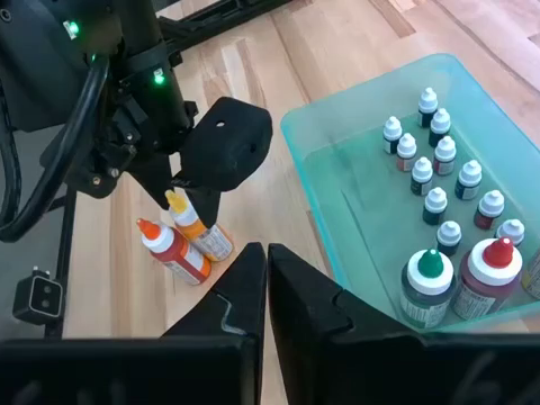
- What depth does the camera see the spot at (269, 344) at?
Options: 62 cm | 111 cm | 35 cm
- 35 cm
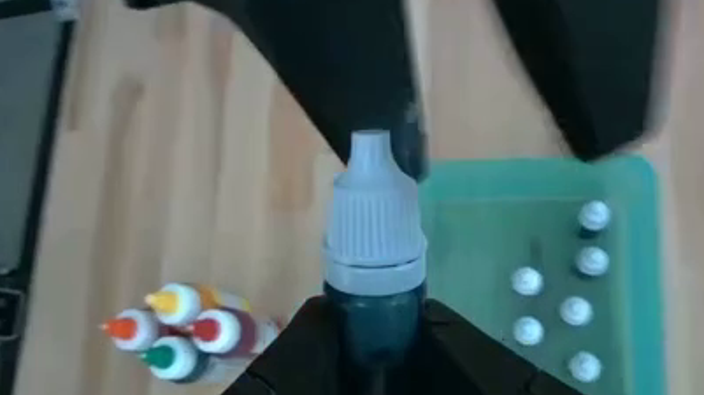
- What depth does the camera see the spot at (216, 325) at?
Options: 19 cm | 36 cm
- 36 cm
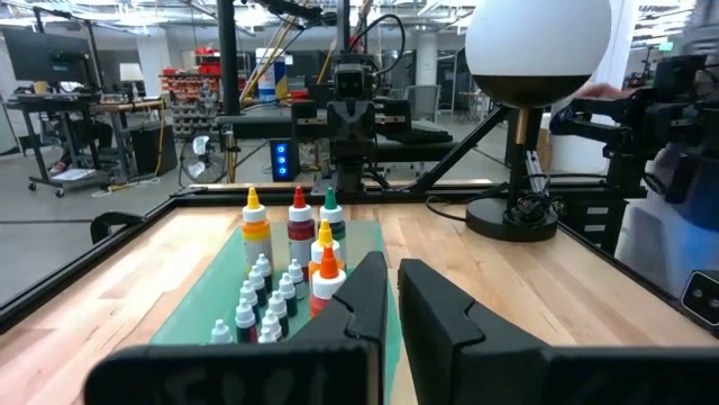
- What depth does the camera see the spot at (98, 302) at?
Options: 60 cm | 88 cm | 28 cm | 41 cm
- 41 cm
